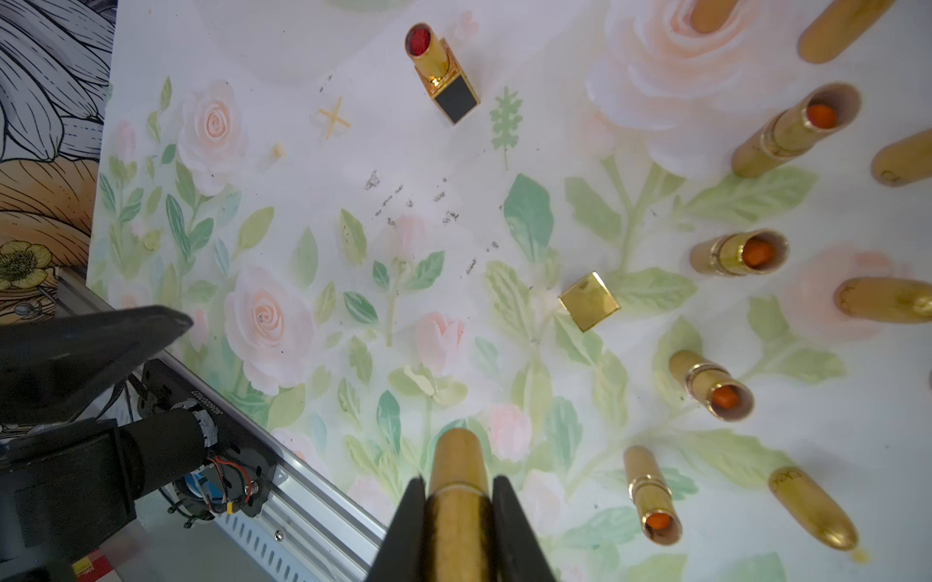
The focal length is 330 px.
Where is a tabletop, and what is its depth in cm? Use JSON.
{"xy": [312, 166], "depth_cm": 27.0}
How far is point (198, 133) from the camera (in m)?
0.312
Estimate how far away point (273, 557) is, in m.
0.321
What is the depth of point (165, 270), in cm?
34.5
